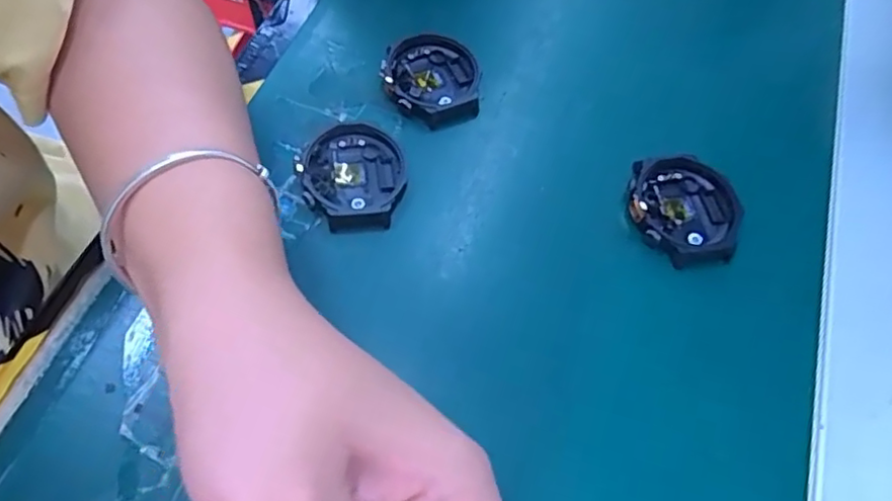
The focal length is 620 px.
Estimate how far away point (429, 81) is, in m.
0.315
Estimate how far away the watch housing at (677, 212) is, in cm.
28.9
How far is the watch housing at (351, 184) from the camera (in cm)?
28.9
